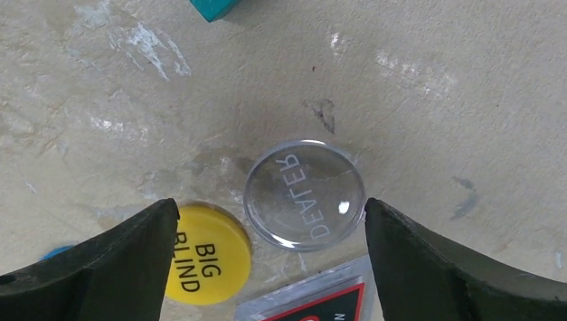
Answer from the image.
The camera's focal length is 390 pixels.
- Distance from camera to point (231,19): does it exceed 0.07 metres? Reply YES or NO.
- YES
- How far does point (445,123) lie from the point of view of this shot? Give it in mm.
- 153 millimetres
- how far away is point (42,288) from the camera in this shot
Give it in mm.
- 64 millimetres
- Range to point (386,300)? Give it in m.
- 0.121 metres
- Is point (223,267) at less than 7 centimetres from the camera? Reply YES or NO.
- NO
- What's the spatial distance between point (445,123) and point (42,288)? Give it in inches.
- 5.5 inches
